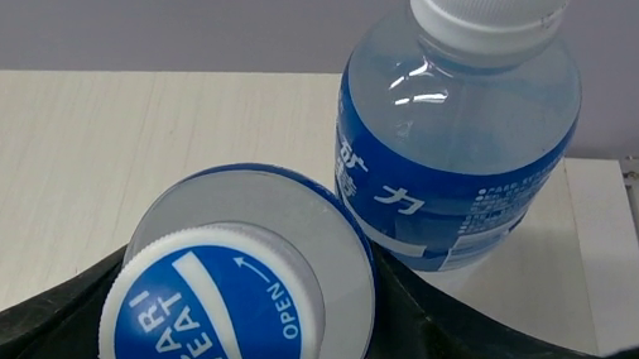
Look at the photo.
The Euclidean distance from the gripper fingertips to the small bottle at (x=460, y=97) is 7.1 centimetres.
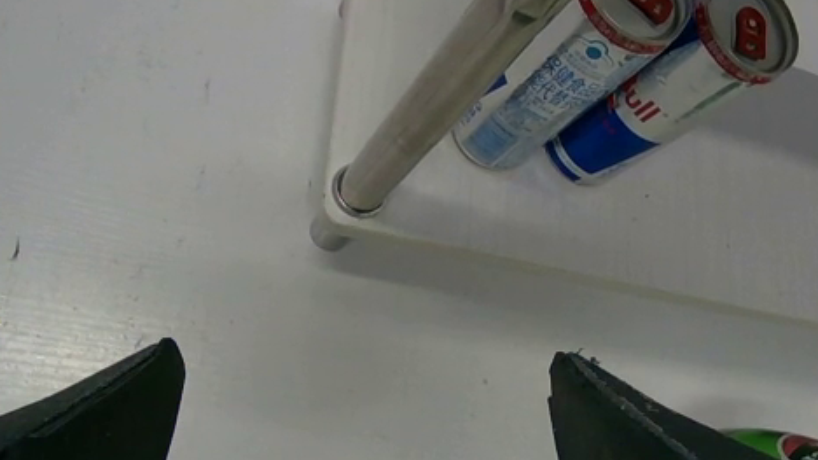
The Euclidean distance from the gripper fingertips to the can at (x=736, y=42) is 24.6 centimetres.
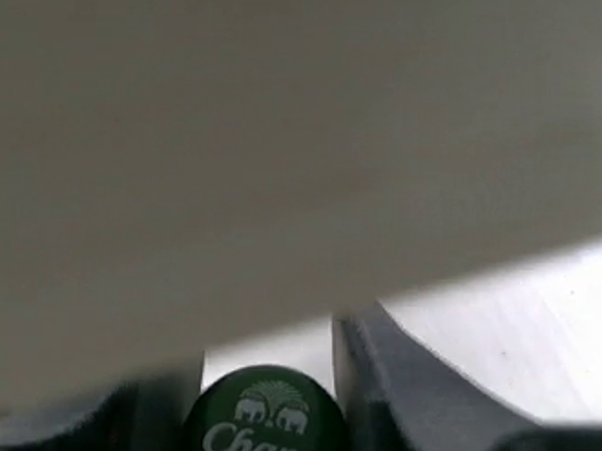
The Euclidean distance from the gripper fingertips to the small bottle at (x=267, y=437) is 5.2 centimetres.
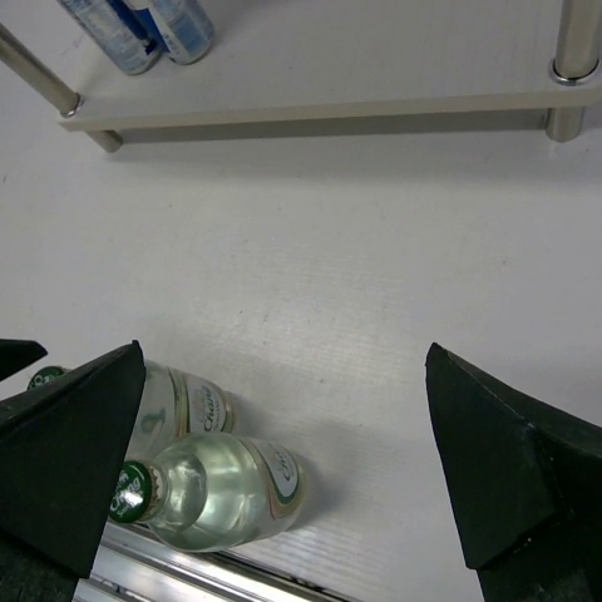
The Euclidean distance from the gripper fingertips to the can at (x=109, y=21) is 41.7 centimetres.
